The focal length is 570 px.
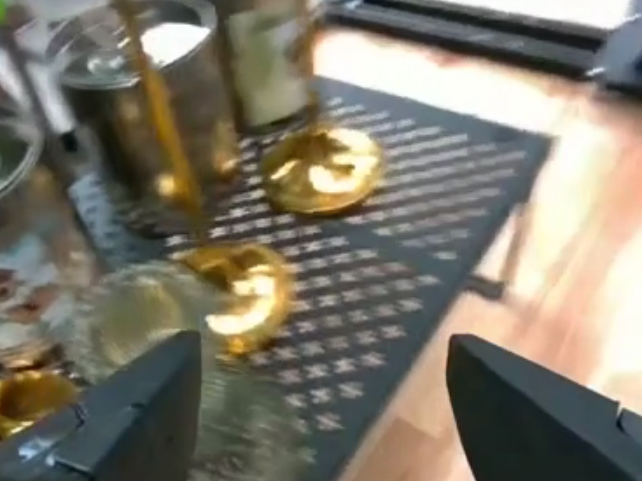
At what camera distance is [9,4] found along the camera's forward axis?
0.278 meters

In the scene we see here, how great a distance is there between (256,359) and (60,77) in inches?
5.87

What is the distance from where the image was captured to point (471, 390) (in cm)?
9.5

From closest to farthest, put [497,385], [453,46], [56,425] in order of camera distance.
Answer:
[56,425] < [497,385] < [453,46]

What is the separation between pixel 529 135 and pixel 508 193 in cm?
5.1

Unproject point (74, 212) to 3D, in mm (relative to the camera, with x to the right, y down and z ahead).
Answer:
(-102, -12, 228)

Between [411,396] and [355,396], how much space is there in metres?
0.157

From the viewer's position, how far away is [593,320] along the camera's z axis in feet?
1.316

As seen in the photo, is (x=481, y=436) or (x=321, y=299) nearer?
(x=481, y=436)

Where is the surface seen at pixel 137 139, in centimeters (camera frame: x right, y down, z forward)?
(-8.2, -4.5, 24.9)

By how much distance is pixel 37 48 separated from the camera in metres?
0.264

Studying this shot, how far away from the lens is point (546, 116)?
0.563m

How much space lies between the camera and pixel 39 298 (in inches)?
8.48

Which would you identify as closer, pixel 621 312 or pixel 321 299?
pixel 321 299

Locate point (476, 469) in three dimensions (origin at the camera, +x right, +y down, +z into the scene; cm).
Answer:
(2.6, 3.8, 9.4)

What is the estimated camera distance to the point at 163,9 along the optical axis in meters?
0.266

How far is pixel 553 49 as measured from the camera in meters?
0.620

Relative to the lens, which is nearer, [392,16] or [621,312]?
[621,312]

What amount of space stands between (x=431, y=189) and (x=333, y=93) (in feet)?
0.358

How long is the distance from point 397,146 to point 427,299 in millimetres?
110

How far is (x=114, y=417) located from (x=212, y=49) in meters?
0.219

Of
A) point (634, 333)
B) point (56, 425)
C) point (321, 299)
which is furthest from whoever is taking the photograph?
point (634, 333)

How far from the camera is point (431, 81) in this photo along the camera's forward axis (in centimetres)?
62.0
